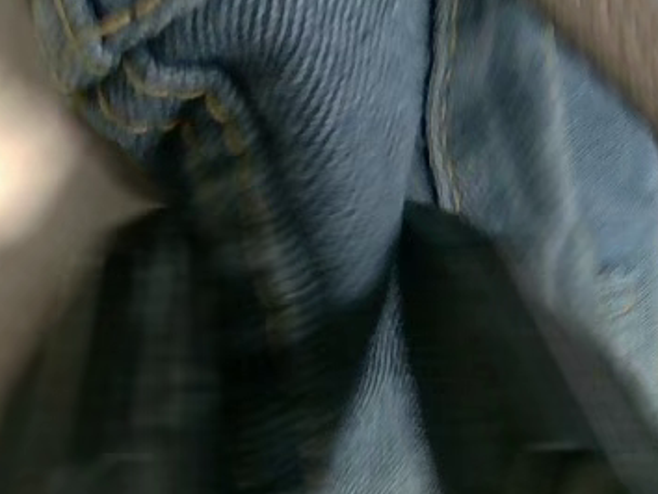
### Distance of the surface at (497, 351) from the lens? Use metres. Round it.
It's 0.07 metres away.

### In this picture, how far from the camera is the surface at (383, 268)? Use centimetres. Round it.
9 centimetres.

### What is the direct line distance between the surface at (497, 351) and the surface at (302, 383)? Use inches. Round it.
Around 1 inch, point to point.

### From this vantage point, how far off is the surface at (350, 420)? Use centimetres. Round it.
Its depth is about 9 centimetres.

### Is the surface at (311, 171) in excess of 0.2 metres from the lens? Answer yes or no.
no

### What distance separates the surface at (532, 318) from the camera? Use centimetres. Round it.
8 centimetres from the camera.

